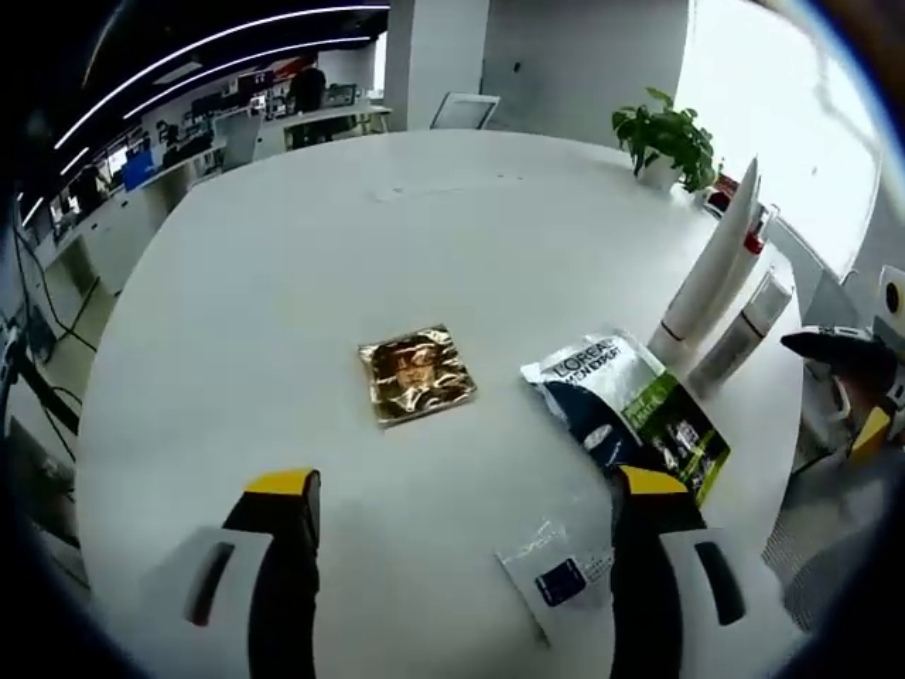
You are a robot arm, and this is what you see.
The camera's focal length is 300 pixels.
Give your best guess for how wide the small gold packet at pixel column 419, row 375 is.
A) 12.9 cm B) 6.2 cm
B) 6.2 cm
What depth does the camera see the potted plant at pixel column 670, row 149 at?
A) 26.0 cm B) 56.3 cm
B) 56.3 cm
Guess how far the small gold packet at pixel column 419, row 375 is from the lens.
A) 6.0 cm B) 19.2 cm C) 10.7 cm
B) 19.2 cm
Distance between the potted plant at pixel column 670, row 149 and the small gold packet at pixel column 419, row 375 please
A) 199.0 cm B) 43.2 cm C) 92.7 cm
C) 92.7 cm
